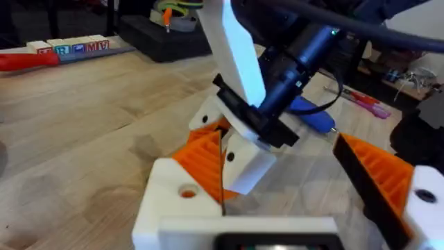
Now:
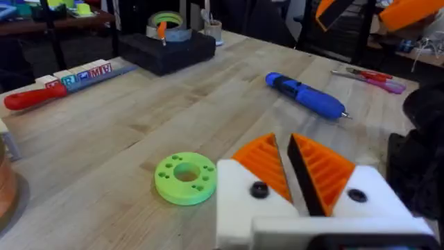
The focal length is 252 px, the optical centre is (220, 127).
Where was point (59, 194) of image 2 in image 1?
[39, 165]
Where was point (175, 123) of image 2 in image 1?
[169, 112]
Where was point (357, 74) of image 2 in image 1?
[348, 94]
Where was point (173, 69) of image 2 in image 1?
[172, 58]
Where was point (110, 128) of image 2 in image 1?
[101, 106]
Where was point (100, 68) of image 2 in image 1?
[97, 43]
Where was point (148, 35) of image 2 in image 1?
[151, 19]
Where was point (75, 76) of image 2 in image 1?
[70, 46]
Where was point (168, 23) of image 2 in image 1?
[173, 11]
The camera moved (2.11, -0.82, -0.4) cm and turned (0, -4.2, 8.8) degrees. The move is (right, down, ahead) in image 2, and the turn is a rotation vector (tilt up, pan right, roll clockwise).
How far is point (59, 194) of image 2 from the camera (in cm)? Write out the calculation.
Match in image 1: (39, 165)
Lens distortion: small
Corrected for the turn = (39, 165) rotated by (0, 4.2, -8.8) degrees = (73, 188)
Disparity in x = 73 - 59 = 14 px
Pixels from centre = 73 - 220 = -147 px
Depth = (focal length * move right - pixels from centre * move ahead) / disparity = (252 * 2.11 - (-147) * (-0.4)) / 14 = (531.72 - 58.8) / 14 = 472.92 / 14 = 33.8 cm
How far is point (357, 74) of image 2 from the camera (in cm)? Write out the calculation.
Match in image 1: (348, 94)
Lens distortion: small
Corrected for the turn = (348, 94) rotated by (0, 4.2, -8.8) degrees = (365, 71)
Disparity in x = 365 - 357 = 8 px, too small to triangulate
Depth: about 77.9 cm
